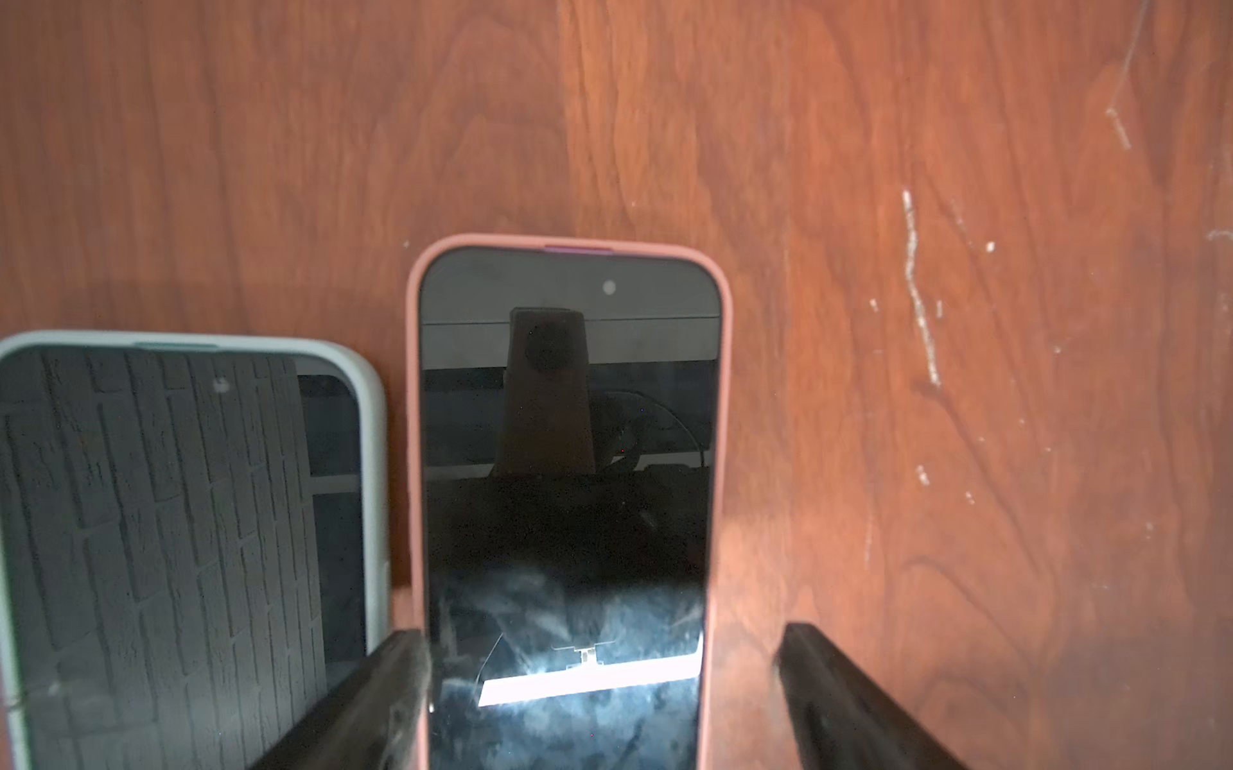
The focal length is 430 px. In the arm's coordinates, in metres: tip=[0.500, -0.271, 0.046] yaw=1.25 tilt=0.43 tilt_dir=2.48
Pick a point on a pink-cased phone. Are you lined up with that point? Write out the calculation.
Pink-cased phone: at (408, 602)
Where the gripper would land: (599, 587)
Error right in the image ≈ -0.049 m
Error up in the image ≈ -0.004 m
Image right, in the arm's axes = (cos(yaw), sin(yaw)) = (cos(1.25), sin(1.25)) = (0.315, 0.949)
Image up, in the arm's axes = (-sin(yaw), cos(yaw)) = (-0.949, 0.315)
Move = error right × image right + error up × image up = -0.049 × (0.315, 0.949) + (-0.004) × (-0.949, 0.315) = (-0.012, -0.048) m
Goal = tip + move = (0.500, -0.271) + (-0.012, -0.048) = (0.488, -0.319) m
Distance to move = √((-0.012)² + (-0.048)²) = 0.049 m
Lined up (within 0.02 m)? 0.049 ≥ 0.02, so no
